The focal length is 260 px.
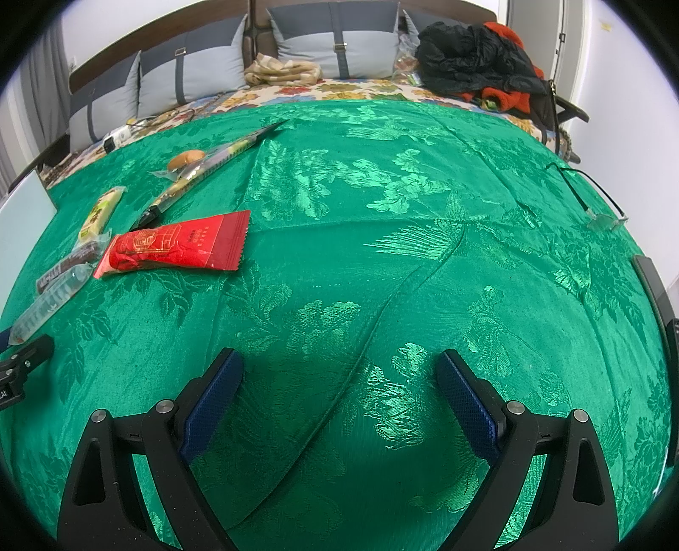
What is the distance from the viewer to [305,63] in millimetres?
750

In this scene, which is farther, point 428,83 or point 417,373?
point 428,83

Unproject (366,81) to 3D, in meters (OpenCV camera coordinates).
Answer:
(0.125, -0.821, 0.845)

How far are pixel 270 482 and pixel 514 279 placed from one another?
6.97 inches

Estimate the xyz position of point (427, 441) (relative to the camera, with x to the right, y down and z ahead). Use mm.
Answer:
(39, 69, 93)

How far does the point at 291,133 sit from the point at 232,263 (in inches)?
8.77

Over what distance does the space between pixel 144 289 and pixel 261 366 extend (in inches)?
4.14

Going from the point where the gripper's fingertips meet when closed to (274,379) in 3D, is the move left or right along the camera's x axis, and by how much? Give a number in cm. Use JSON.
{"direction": "left", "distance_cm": 2.9}

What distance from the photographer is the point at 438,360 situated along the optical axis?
0.364 ft

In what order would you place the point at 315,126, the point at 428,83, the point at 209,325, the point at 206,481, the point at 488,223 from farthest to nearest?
1. the point at 428,83
2. the point at 315,126
3. the point at 488,223
4. the point at 209,325
5. the point at 206,481

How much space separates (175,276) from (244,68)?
1.190 metres

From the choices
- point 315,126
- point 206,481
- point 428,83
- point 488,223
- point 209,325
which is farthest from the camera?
point 428,83

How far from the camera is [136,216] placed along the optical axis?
0.644 ft

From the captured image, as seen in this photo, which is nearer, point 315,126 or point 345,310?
point 345,310

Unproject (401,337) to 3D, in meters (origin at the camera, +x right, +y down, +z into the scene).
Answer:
(0.032, 0.028, 0.122)

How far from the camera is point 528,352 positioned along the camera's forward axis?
0.113 m

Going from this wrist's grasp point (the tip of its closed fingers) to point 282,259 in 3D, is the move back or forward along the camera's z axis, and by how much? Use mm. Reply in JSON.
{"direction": "forward", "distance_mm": 25}

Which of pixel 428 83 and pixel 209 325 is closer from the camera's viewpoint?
pixel 209 325

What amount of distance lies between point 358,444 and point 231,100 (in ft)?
3.392

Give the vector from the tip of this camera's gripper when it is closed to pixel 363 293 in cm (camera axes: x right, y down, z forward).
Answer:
(1.3, -3.0, 0.9)

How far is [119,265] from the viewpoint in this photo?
13.9cm

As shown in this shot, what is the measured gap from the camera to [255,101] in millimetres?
676

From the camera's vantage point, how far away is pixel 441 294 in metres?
0.137

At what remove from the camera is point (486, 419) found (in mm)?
63

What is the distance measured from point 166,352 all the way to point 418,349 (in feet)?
0.432

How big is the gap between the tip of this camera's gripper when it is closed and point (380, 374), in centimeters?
2.6

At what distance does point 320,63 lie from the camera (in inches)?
31.87
